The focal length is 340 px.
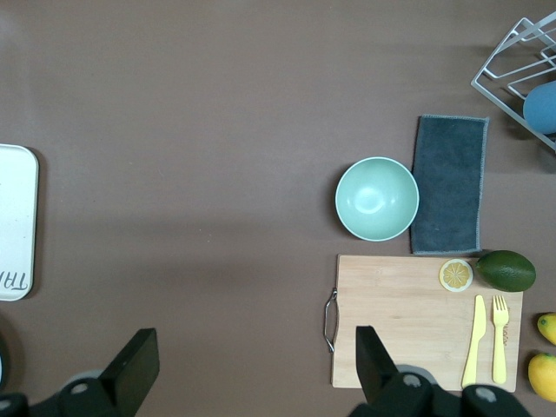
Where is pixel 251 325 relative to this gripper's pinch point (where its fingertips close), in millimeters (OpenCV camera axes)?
(-39, 143, 425)

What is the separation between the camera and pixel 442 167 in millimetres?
575

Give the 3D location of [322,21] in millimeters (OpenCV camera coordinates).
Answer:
(72, -317, 561)

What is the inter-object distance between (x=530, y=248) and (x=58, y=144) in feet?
2.753

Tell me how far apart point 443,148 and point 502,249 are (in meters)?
0.210

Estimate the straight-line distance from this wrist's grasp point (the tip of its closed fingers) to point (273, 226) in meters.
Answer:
0.418

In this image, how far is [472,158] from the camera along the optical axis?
22.65 inches

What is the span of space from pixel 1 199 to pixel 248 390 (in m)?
0.539

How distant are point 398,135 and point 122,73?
1.568ft

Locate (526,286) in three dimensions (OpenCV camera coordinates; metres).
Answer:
(0.385, 0.120, 0.521)

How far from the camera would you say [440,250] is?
0.584 meters

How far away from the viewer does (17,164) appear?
560 mm

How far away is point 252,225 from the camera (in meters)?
0.580

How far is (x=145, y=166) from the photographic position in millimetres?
570

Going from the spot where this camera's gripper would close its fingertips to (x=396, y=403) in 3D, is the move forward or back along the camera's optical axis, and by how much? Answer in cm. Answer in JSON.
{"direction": "back", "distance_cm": 7.0}

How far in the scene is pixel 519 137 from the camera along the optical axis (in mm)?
579

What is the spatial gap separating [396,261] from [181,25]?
1.769ft

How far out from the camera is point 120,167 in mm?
569

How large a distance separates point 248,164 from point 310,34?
0.797 ft

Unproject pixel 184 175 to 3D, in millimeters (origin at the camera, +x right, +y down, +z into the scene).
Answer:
(-162, -59, 572)

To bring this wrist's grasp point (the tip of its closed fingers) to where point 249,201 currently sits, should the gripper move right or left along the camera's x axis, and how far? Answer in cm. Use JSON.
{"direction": "left", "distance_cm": 4.1}

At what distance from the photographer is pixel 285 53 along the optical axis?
1.848 ft
